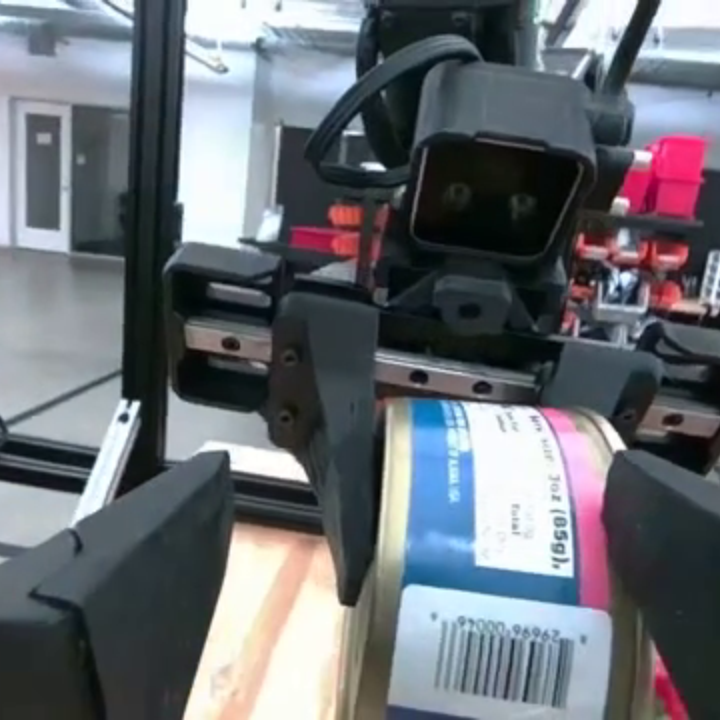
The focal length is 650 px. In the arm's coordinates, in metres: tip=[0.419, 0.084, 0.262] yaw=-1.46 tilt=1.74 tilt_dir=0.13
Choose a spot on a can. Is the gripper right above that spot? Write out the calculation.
Can: at (515, 541)
Spot straight below the gripper: (408, 554)
Gap right in the image ≈ 0.018 m
Gap up in the image ≈ -0.002 m
Image right, in the arm's axes = (cos(yaw), sin(yaw)) = (cos(-1.46), sin(-1.46)) = (0.111, -0.994)
Image up, in the arm's axes = (-sin(yaw), cos(yaw)) = (0.994, 0.111)
Move = gap right × image right + gap up × image up = 0.018 × (0.111, -0.994) + (-0.002) × (0.994, 0.111) = (0.000, -0.018) m
Goal = tip + move = (0.419, 0.084) + (0.000, -0.018) = (0.419, 0.066) m
Length of the move = √(0.000² + (-0.018)²) = 0.018 m
Lined up (within 0.02 m)? 0.018 < 0.02, so yes
